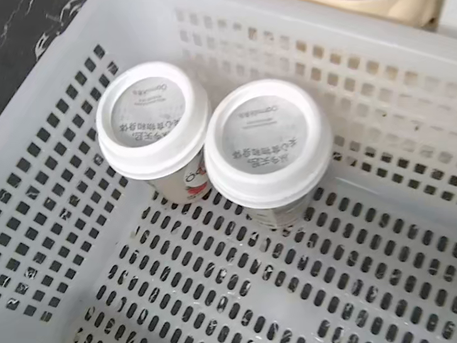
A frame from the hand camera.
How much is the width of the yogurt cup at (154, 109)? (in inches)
~2.5 in

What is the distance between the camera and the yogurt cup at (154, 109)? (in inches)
~10.4 in

